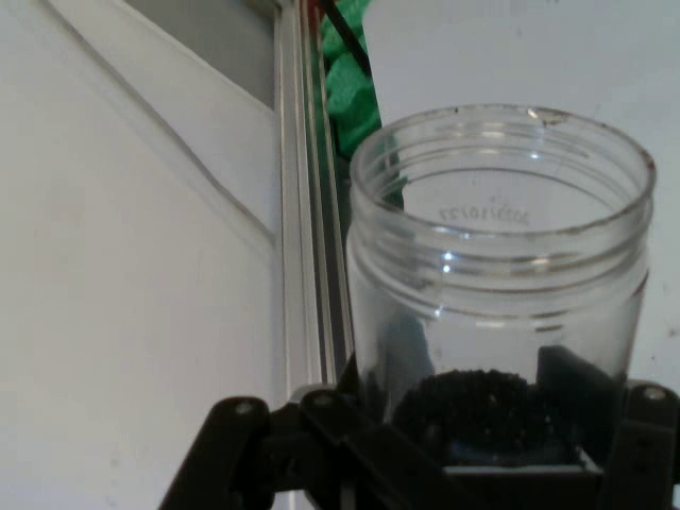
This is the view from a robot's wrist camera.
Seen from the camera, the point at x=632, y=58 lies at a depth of 465 mm.
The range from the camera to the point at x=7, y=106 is 592 mm.
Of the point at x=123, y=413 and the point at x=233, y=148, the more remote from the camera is the point at x=233, y=148.
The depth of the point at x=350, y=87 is 874 mm.
